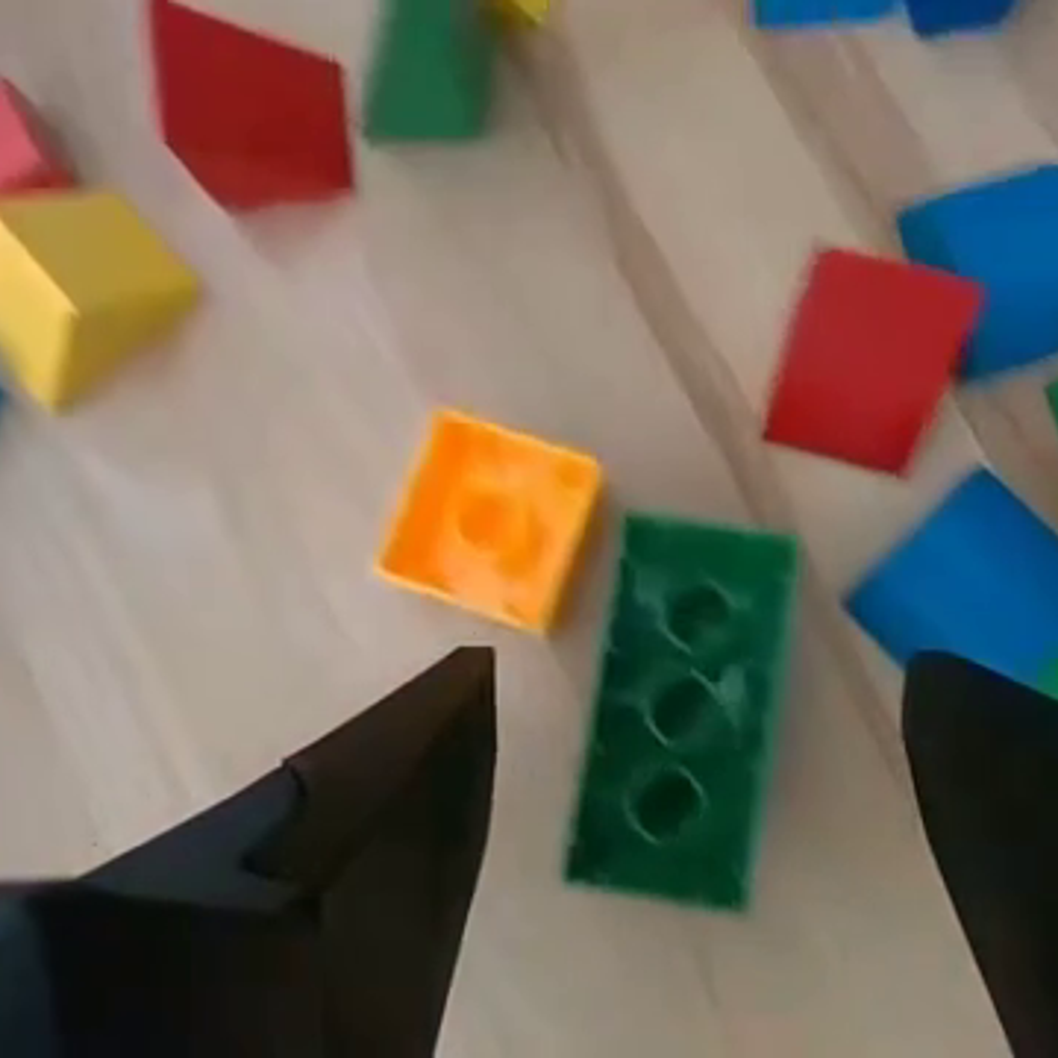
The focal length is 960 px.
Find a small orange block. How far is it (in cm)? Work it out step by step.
Position in the image: (492, 521)
Endpoints: (407, 485), (584, 555)
Span in the image = sqrt((584 - 407)**2 + (555 - 485)**2) = 190 px
True span ~ 3.5 cm
Distance from the camera = focal length * true span / span in the image = 960 * 3.5 / 190 = 17.7 cm
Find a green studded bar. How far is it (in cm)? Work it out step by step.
Position in the image: (680, 706)
Endpoints: (655, 893), (717, 525)
Span in the image = sqrt((717 - 655)**2 + (893 - 525)**2) = 373 px
True span ~ 6.2 cm
Distance from the camera = focal length * true span / span in the image = 960 * 6.2 / 373 = 16.0 cm
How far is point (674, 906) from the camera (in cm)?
17.5
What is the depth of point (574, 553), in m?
0.19
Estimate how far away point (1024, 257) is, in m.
0.17
